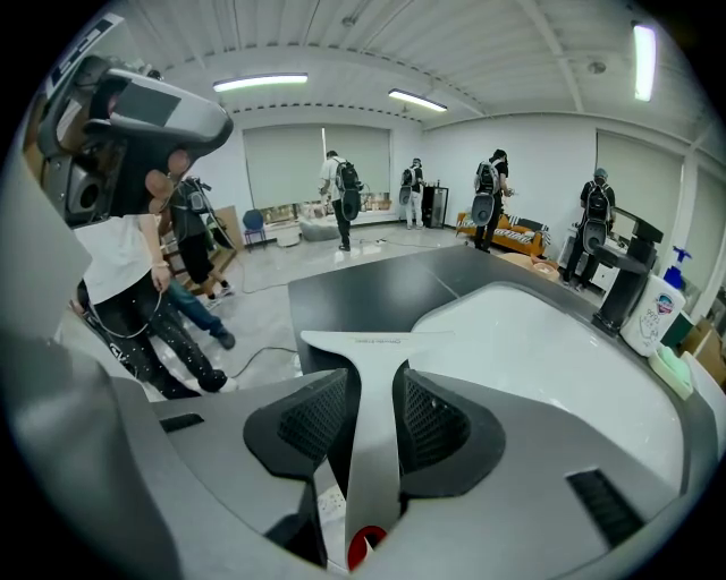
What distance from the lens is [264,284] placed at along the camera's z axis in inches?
71.12

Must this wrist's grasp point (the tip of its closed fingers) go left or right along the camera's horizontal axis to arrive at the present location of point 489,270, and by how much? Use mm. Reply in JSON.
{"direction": "right", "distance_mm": 252}

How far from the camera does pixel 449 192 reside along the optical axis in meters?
3.63

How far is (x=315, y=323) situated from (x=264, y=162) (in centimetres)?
422.6

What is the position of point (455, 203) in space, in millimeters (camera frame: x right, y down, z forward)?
(2015, -2024, 3619)

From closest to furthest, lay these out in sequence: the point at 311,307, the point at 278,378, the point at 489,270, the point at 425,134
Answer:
the point at 311,307 → the point at 489,270 → the point at 278,378 → the point at 425,134

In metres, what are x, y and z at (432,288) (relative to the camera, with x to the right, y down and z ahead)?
(0.096, 0.001, 0.257)

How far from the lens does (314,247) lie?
2912mm

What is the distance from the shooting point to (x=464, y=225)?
9.923 ft

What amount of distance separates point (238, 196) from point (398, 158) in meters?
3.81

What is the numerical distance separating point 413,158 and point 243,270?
182.34 inches

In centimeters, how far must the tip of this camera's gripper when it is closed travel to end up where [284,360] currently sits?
108.7

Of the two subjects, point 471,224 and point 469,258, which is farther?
point 471,224

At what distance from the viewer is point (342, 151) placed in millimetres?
3246

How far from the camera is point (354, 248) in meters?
2.78

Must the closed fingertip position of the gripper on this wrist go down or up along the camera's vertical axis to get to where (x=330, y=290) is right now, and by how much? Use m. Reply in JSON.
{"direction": "up", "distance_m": 0.048}

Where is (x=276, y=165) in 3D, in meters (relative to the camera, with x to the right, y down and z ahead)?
(-1.986, -2.550, 2.861)

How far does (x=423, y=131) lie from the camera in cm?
351.0

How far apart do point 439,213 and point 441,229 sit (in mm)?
399

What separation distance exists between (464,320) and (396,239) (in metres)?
3.13

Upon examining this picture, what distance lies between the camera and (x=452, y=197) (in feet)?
11.92

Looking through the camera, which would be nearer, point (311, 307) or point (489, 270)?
point (311, 307)

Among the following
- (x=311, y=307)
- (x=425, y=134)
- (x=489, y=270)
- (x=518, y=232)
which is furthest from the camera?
(x=425, y=134)

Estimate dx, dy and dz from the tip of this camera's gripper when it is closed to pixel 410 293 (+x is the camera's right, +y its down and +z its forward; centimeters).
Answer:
(6.4, -4.4, 13.9)

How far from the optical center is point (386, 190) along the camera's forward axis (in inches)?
162.33

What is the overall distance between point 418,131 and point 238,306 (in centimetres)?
532.9

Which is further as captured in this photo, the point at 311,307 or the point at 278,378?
the point at 278,378
